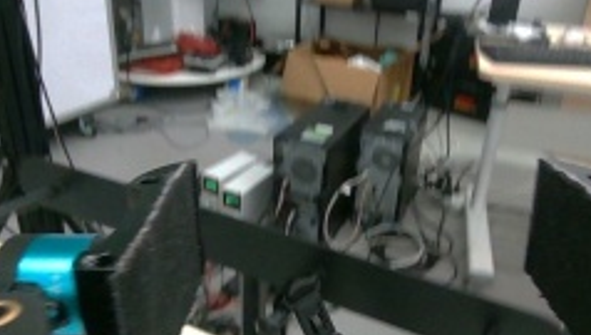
Q1. what is distance between the bar seen at column 368, row 286 and point column 373, row 194
A1. about 1.53 m

Q2. What depth does the camera see point column 207, row 199 at?
A2. about 1.71 m

Q3. distance from camera to the bar seen at column 368, row 286?
A3. about 0.20 m

Q4. What is the true 3D distance from point column 130, row 63 to point column 517, row 145?
A4. about 1.89 m

Q5. Depth estimate for point column 58, row 68, please.
A5. about 2.15 m

Q6. Please estimate how far point column 207, row 199 lies from point column 319, row 90.
A6. about 1.09 m

